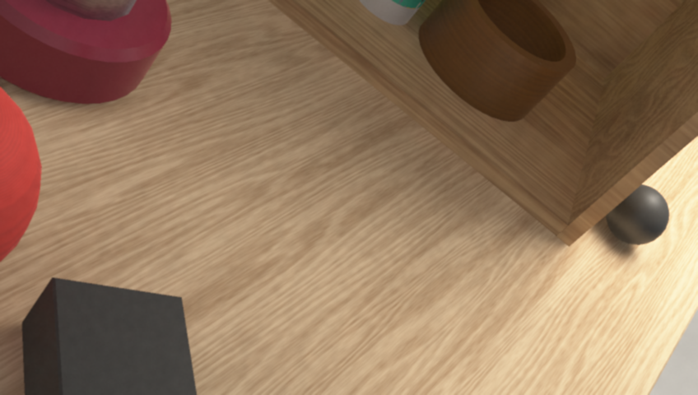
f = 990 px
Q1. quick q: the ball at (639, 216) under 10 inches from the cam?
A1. No.

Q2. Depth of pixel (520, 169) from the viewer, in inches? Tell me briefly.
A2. Pixel (520, 169) appears at a camera distance of 24.3 inches.

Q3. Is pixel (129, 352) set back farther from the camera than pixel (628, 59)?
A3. No.

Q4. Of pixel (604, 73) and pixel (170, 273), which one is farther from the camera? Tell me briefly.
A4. Between pixel (170, 273) and pixel (604, 73), the greater distance from the camera belongs to pixel (604, 73).

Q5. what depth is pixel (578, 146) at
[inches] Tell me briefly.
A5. The distance between the lens and pixel (578, 146) is 27.0 inches.

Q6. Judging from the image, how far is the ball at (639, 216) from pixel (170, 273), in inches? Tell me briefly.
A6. Taking depth into account, the ball at (639, 216) and pixel (170, 273) are 13.3 inches apart.

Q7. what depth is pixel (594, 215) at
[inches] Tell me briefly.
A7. The distance from the camera to pixel (594, 215) is 23.4 inches.

